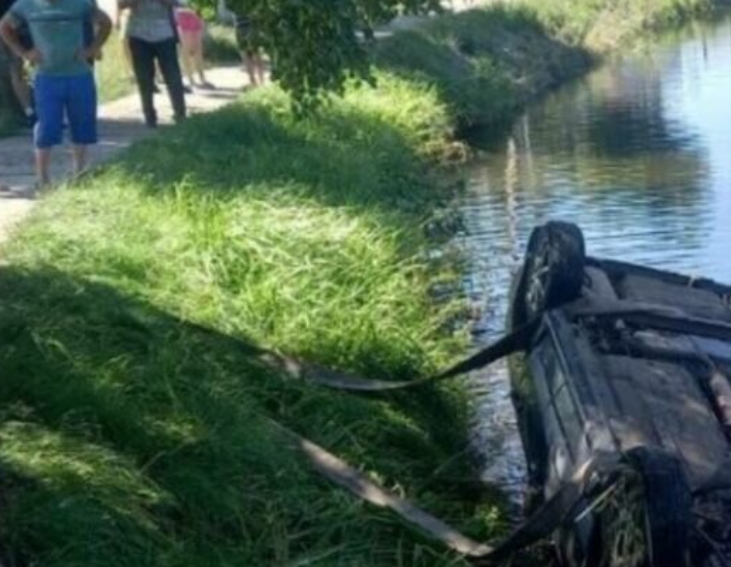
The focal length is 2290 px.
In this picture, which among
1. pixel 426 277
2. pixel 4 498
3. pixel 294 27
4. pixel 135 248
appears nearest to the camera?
pixel 4 498

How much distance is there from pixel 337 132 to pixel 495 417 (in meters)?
7.08

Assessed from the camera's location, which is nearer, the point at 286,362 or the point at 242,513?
the point at 242,513

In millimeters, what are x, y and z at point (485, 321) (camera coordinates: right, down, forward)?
(782, 248, 14859)

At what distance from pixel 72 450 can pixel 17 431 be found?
0.28 metres

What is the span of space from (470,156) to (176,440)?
51.0ft

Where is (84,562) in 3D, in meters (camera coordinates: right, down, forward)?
(-0.85, 0.84, 6.86)

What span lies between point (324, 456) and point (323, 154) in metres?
7.87

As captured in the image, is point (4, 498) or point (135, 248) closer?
point (4, 498)

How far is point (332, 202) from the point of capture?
15104mm

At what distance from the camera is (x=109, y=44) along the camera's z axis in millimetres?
28540

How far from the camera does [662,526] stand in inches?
308

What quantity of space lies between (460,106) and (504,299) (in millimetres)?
10366

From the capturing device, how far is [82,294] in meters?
10.8

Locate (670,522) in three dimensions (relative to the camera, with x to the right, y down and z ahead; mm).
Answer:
(1053, 823, 7836)

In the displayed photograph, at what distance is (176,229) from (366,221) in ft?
5.75

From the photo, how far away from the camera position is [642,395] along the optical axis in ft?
31.6

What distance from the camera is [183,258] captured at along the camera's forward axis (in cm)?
1258

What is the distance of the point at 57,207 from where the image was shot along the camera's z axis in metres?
13.8

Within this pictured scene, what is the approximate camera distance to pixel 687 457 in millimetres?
9070

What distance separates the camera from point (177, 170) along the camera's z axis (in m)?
15.3

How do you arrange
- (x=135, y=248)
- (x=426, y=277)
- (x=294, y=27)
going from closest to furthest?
(x=294, y=27), (x=135, y=248), (x=426, y=277)

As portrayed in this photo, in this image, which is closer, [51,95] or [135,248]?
[135,248]
